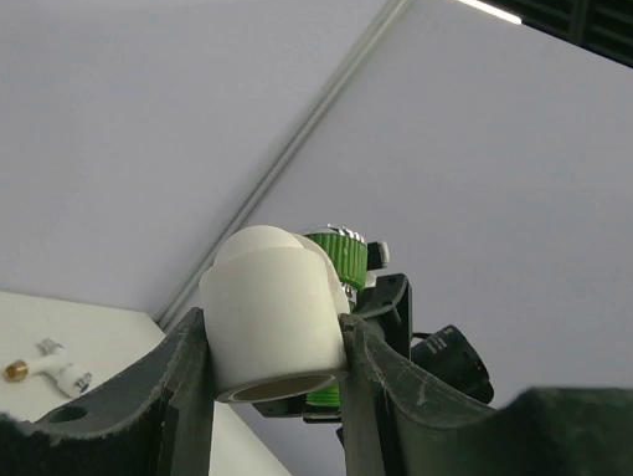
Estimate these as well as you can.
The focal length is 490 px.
How far is the point at (138, 337) from where the picture was taken? About 0.893 m
What's the distance from my viewpoint to the point at (416, 21)? About 1.046 m
Distance of the point at (118, 137) from camera < 1.2 m? Yep
the point at (590, 430) or the point at (514, 312) nearer to camera The point at (590, 430)
I need the actual distance from the point at (514, 312) to the point at (416, 21), not the on-screen one. About 0.625 m
Tell me how far into the scene the point at (8, 384) sits, measured from the camera. About 0.550 m
